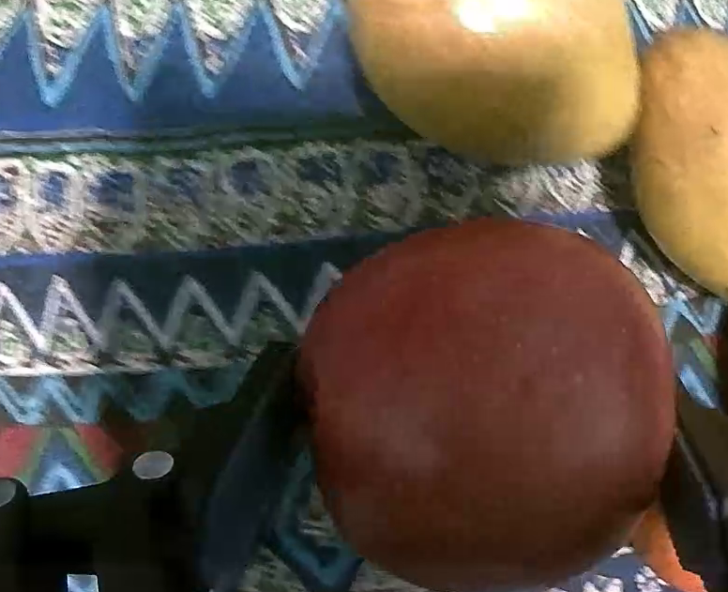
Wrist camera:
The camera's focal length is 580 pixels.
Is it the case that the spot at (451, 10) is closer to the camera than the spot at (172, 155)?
Yep.
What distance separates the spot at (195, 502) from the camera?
The depth is 0.074 m.
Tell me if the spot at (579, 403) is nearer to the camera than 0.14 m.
Yep.
